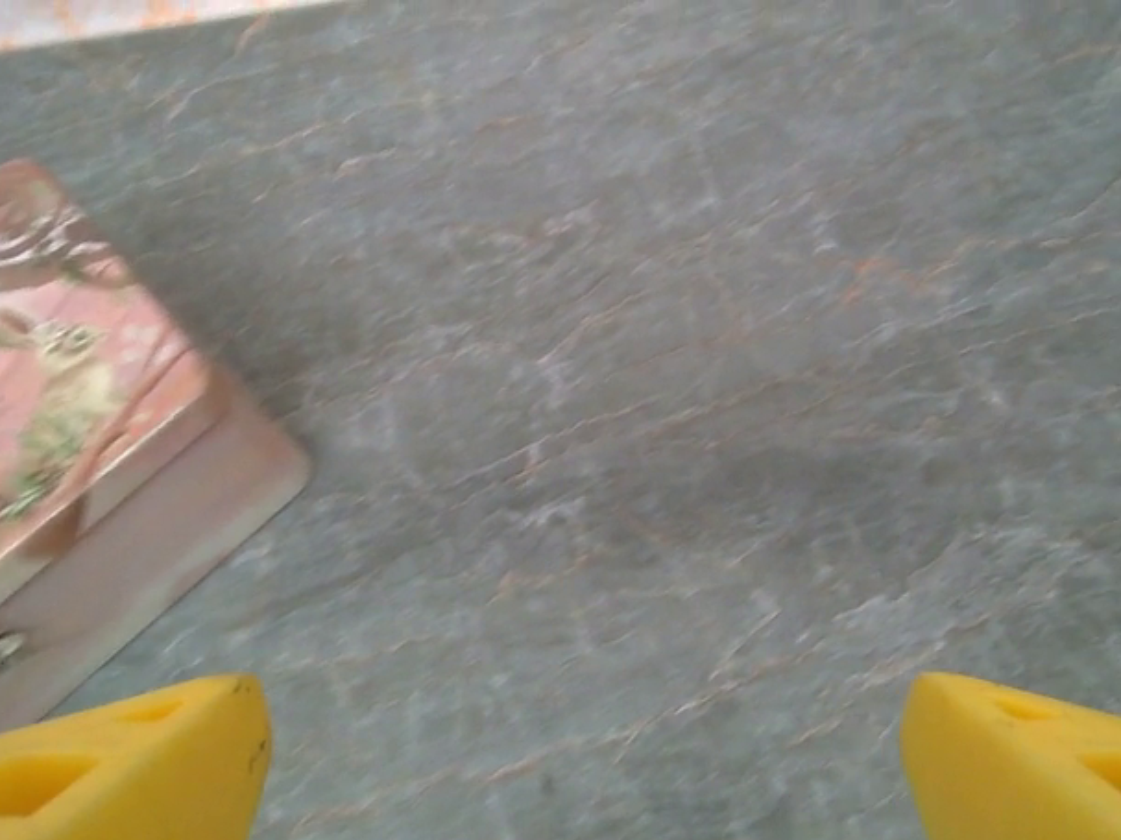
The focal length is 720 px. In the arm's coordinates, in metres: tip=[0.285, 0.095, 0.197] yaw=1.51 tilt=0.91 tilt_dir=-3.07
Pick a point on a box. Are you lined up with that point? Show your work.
Box: pixel (76, 460)
Spot straight below the gripper: (671, 755)
Error right in the picture ≈ -0.189 m
Error up in the picture ≈ 0.088 m
Picture right, in the arm's axes = (cos(yaw), sin(yaw)) = (cos(1.51), sin(1.51)) = (0.061, 0.998)
Picture up, in the arm's axes = (-sin(yaw), cos(yaw)) = (-0.998, 0.061)
Move = error right * picture right + error up * picture up = -0.189 * (0.061, 0.998) + 0.088 * (-0.998, 0.061) = (-0.099, -0.183) m
Goal = tip + move = (0.285, 0.095) + (-0.099, -0.183) = (0.186, -0.088) m
Distance to move = sqrt((-0.099)^2 + (-0.183)^2) = 0.208 m
Lined up (within 0.02 m)? 0.208 >= 0.02, so no
